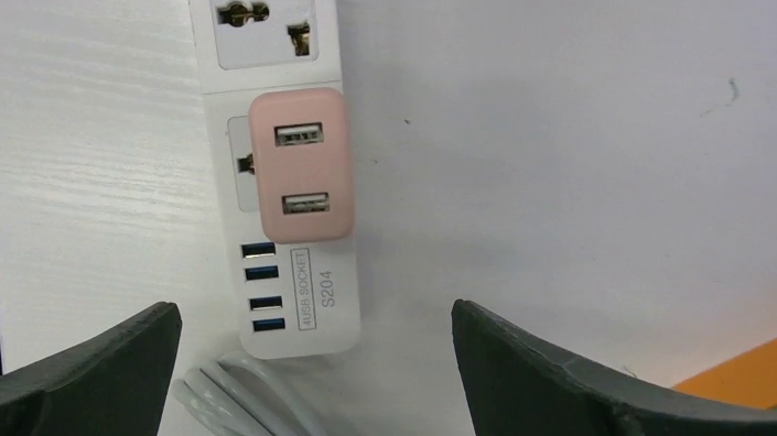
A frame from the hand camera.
Question: If the orange strip at pixel 747,381 tows the white power strip at pixel 267,39 behind it, which way is the pair heading in the image, left or right?
Answer: right

Question: After a horizontal flip (left swapped with right), which half of the image would the white power strip at pixel 267,39 be in, left or right?
Answer: right

Question: Which edge of the image, left or right, is the gripper closer to than the orange strip at pixel 747,381 is?
Answer: left

